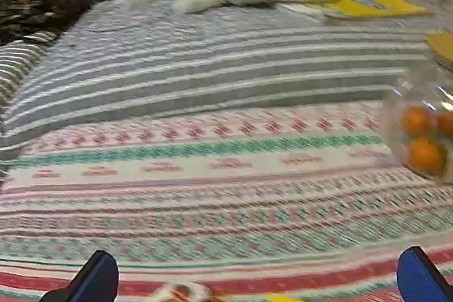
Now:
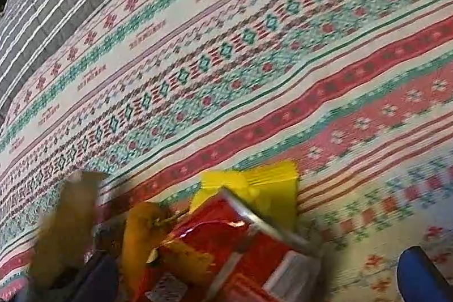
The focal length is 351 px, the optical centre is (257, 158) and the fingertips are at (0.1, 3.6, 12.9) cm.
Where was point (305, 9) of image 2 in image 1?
[368, 210]
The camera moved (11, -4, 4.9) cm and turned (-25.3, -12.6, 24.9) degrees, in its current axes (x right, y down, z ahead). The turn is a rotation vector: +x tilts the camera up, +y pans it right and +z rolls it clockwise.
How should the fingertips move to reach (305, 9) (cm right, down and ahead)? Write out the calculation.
In image 1: (368, 210)
Lens distortion: noticeable, but triangulation still works here
Corrected for the turn = (368, 210) rotated by (25.3, 12.6, -24.9) degrees = (448, -29)
Disparity in x = 448 - 305 = 143 px
Pixels from centre = 448 - 257 = 191 px
Depth = (focal length * move right - pixels from centre * move ahead) / disparity = (351 * 11 - 191 * 4.9) / 143 = (3861 - 935.9) / 143 = 2925.1 / 143 = 20.5 cm
Right of the camera ≈ 3.0 cm
Down from the camera ≈ -9.3 cm
Offset = (right, down, depth) - fingertips = (3.0, -9.3, 20.5) - (0.1, 3.6, 12.9) = (2.9, -12.9, 7.6) cm
Between the fingers? no
